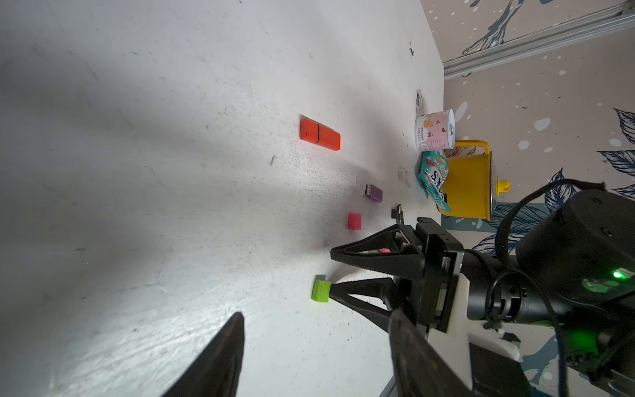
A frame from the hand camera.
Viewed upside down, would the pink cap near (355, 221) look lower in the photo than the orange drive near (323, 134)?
No.
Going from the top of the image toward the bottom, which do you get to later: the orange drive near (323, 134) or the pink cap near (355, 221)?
The pink cap.
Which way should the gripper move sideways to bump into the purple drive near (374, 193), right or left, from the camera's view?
Right.
